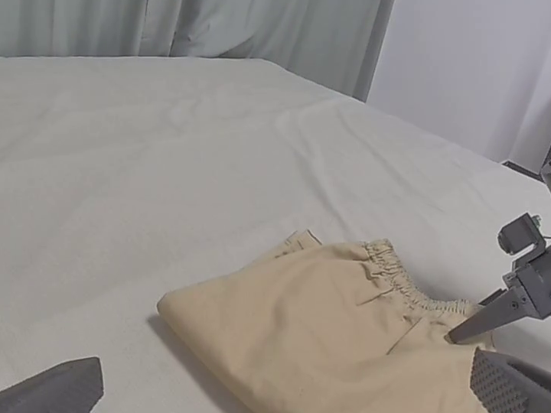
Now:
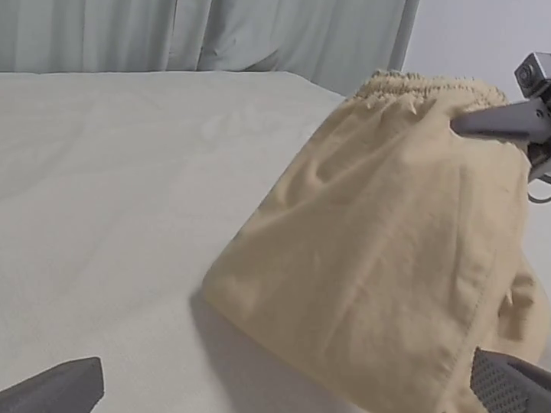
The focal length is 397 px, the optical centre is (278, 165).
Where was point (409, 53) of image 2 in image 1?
[385, 42]
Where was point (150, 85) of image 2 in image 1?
[119, 70]
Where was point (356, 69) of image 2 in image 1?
[332, 59]
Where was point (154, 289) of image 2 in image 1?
[111, 274]
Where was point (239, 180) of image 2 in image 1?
[206, 164]
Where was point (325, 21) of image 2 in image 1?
[301, 8]
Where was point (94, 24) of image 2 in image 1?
[65, 6]
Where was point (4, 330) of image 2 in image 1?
out of view
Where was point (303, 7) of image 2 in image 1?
out of view
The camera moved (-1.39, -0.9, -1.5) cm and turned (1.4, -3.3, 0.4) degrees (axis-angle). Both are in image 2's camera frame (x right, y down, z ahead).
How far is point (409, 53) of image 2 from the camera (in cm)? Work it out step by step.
Match in image 1: (385, 42)
Lens distortion: too large to triangulate
Estimated depth ≈ 215.2 cm
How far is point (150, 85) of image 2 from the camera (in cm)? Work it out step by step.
Match in image 1: (119, 70)
Lens distortion: too large to triangulate
Estimated depth ≈ 111.3 cm
